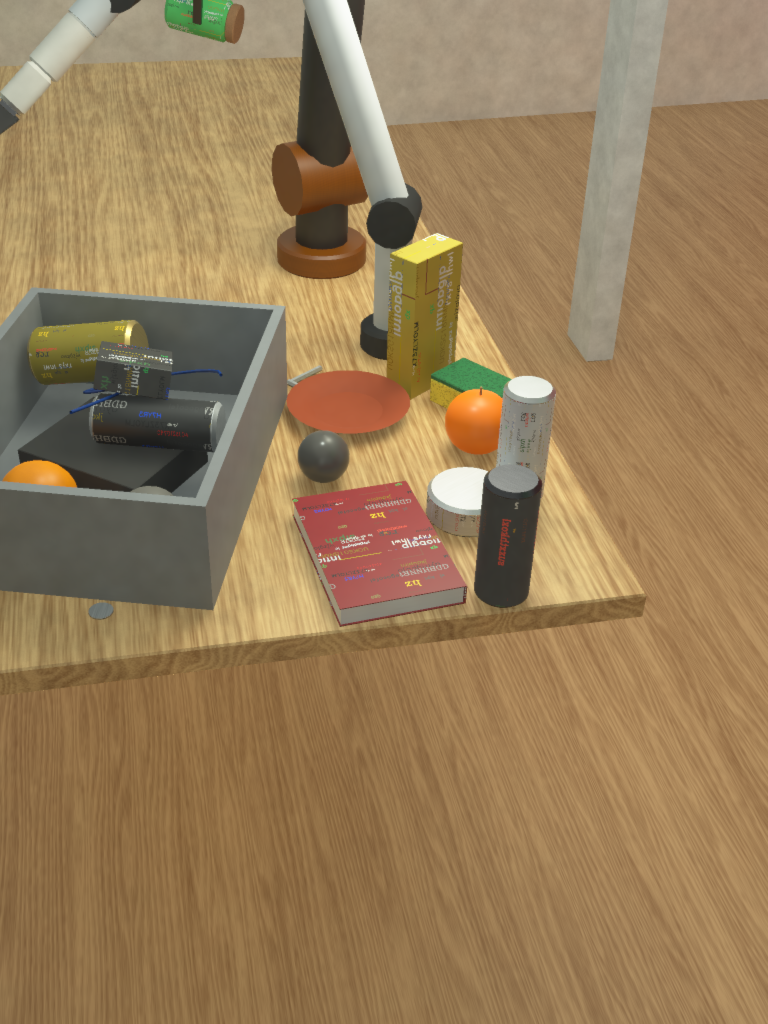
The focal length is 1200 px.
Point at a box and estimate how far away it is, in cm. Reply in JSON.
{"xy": [423, 311], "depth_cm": 139.6}
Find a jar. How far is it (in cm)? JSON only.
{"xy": [214, 19], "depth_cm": 186.6}
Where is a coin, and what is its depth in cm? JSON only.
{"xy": [101, 611], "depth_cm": 112.0}
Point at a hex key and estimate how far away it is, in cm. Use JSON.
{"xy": [304, 376], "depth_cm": 148.2}
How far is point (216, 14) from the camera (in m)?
1.864
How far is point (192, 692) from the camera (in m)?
1.939
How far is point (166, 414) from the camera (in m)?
1.237
